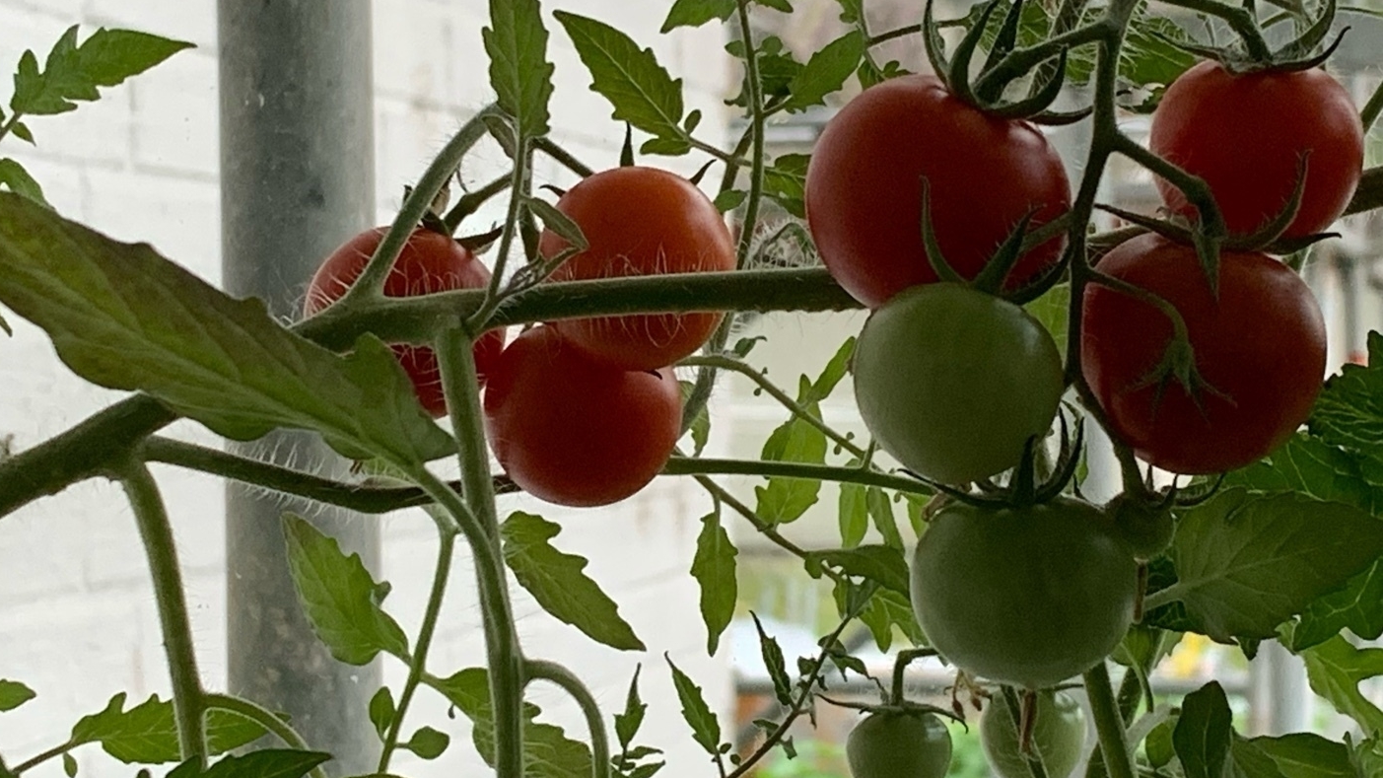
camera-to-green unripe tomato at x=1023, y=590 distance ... 56cm
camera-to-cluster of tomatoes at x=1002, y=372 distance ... 54cm
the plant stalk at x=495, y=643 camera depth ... 54cm
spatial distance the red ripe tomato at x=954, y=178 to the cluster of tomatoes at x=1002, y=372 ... 4cm
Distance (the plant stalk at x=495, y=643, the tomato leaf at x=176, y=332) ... 8cm
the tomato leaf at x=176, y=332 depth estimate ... 50cm
